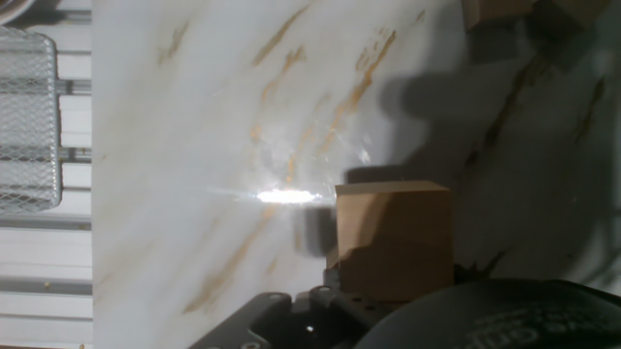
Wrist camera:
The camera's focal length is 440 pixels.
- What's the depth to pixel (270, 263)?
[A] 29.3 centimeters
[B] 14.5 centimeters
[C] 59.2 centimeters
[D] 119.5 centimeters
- A
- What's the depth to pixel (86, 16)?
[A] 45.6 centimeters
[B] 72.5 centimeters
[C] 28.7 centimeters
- C
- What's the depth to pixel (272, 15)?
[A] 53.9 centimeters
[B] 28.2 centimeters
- B
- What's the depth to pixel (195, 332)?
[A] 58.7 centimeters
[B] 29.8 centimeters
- B
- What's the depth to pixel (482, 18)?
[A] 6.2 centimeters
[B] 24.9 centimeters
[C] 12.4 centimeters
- B
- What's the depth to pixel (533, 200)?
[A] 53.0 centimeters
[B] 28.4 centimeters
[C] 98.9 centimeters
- B
